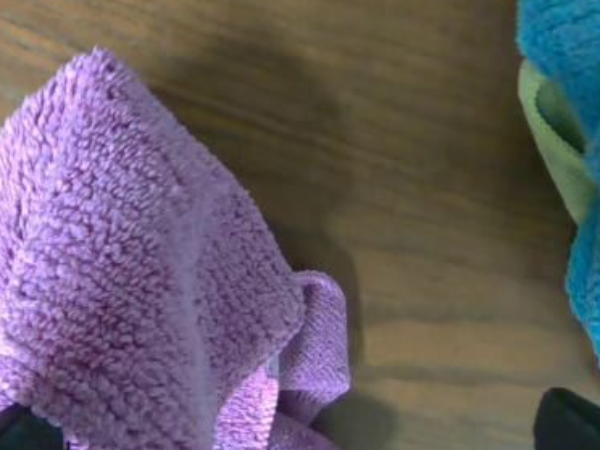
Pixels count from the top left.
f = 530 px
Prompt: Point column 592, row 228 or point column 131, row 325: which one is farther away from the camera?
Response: point column 592, row 228

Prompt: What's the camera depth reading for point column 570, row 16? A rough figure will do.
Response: 17 cm

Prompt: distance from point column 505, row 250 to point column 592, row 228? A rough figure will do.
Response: 3 cm

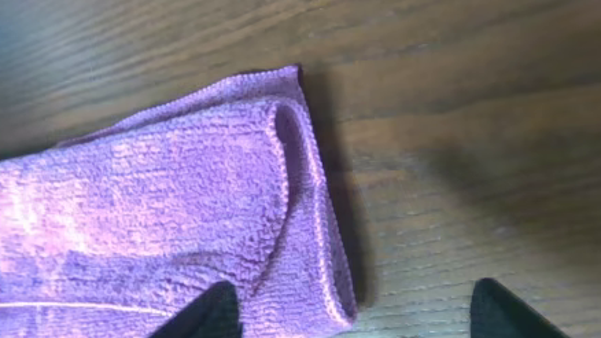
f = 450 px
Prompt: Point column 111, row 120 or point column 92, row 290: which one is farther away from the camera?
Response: point column 111, row 120

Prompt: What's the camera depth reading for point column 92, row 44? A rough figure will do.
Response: 26 cm

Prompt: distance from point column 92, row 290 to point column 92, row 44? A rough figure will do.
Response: 13 cm

